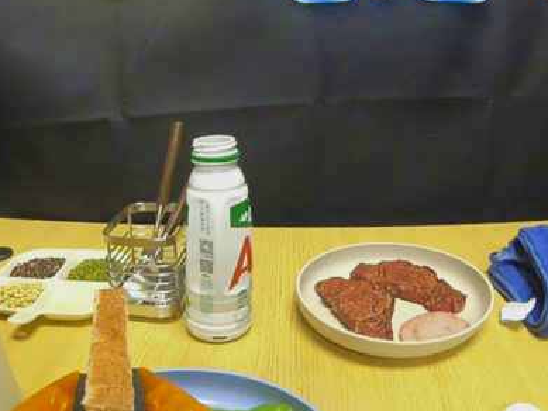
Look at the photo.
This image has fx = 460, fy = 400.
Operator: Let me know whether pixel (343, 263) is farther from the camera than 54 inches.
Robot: No
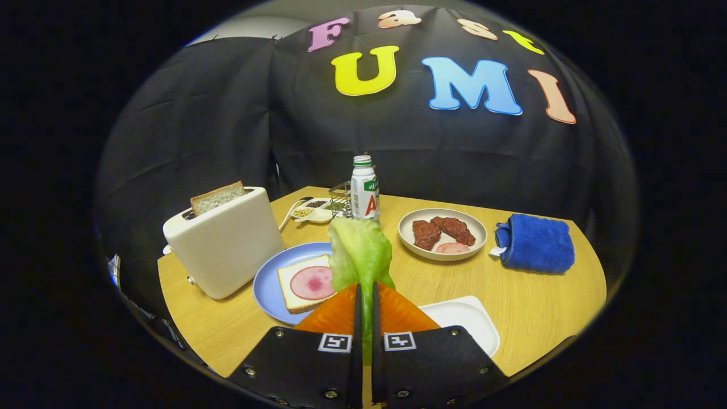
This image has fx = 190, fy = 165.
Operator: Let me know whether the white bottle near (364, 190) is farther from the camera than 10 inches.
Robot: Yes
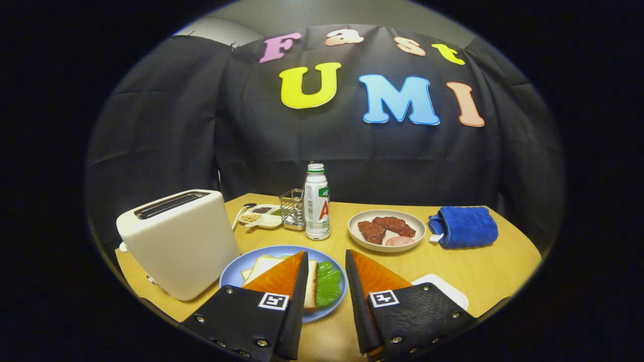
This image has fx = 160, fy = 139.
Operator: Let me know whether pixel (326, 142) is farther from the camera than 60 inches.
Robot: No
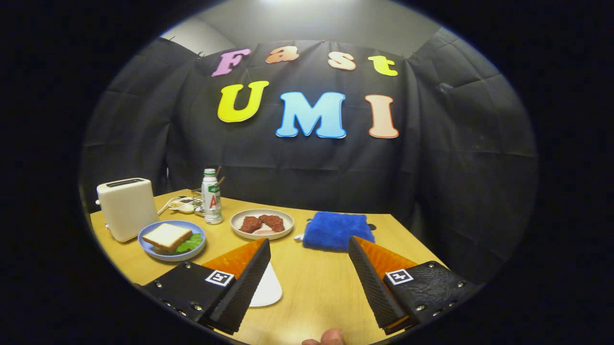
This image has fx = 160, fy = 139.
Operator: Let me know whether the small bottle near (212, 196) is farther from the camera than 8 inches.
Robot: Yes
